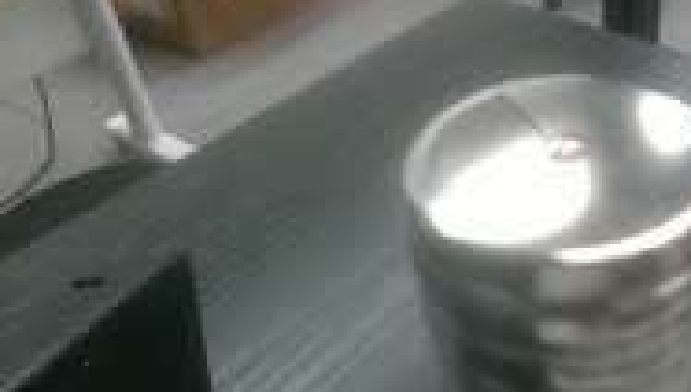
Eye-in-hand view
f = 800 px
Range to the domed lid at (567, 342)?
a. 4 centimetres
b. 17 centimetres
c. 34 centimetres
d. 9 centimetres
d
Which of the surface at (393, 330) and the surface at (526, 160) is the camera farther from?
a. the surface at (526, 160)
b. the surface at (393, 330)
b
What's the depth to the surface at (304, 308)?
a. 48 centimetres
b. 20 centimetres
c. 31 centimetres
b
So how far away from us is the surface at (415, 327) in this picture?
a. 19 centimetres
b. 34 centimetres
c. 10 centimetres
a
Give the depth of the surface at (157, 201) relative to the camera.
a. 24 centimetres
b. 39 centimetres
a
